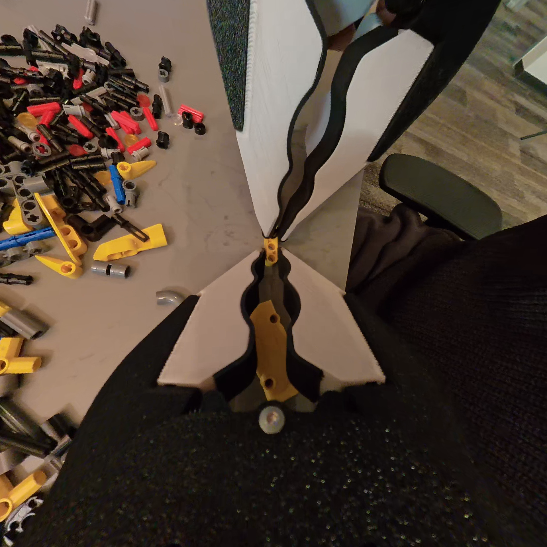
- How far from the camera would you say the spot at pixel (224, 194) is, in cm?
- The spot at pixel (224, 194) sits 16.0 cm from the camera.
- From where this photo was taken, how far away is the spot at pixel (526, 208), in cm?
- From the lens, the spot at pixel (526, 208) is about 154.2 cm away.
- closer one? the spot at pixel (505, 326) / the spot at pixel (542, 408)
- Comparing how far the spot at pixel (505, 326) and the spot at pixel (542, 408) are from the camera, the nearer is the spot at pixel (542, 408).
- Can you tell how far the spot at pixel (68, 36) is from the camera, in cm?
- The spot at pixel (68, 36) is at a depth of 15.0 cm.
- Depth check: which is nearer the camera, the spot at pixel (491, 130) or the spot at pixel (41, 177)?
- Of the spot at pixel (491, 130) and the spot at pixel (41, 177), the shallower in depth is the spot at pixel (41, 177).
